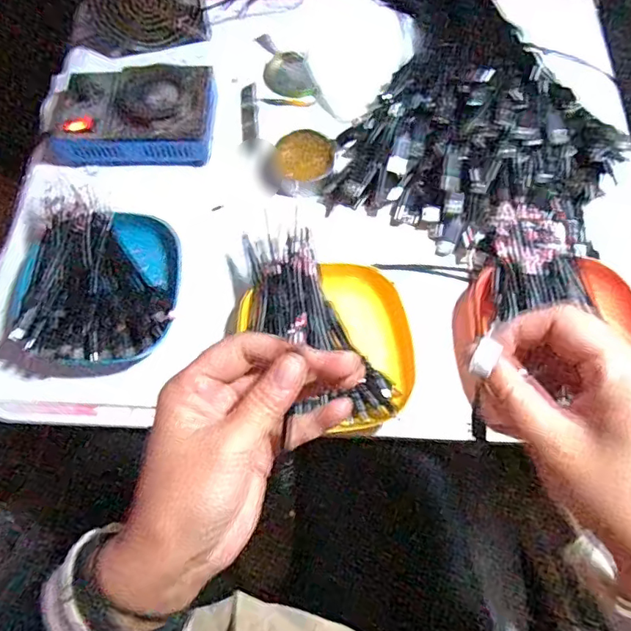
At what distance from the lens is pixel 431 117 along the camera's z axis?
1.589ft

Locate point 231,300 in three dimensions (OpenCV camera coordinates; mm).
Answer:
(-76, -14, 474)

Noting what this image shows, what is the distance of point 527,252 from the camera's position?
1.415ft

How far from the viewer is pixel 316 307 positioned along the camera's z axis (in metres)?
0.438

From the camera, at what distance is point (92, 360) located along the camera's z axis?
16.83 inches

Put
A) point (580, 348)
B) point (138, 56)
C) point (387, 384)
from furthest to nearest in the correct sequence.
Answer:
point (138, 56) → point (387, 384) → point (580, 348)

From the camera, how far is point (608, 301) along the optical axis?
17.30 inches

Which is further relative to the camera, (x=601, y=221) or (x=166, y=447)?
(x=601, y=221)

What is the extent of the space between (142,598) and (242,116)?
460 mm

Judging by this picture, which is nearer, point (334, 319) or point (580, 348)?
point (580, 348)

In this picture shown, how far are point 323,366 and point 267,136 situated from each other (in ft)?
1.145

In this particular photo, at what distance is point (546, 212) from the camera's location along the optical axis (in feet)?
1.483

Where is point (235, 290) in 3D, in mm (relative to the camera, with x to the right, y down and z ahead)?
(-73, -23, 476)

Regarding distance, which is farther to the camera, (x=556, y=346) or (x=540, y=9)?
(x=540, y=9)

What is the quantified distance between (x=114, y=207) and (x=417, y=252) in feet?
0.929

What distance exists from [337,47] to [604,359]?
463mm

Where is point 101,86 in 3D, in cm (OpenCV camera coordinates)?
(-21.2, -22.6, 50.4)

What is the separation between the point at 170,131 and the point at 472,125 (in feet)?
0.923

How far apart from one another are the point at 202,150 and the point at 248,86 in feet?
0.345

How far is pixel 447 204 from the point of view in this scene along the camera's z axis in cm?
46.8

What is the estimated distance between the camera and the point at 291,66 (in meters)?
0.573

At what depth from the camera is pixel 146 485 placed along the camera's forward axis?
258 millimetres

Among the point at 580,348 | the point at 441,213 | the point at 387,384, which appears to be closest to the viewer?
the point at 580,348
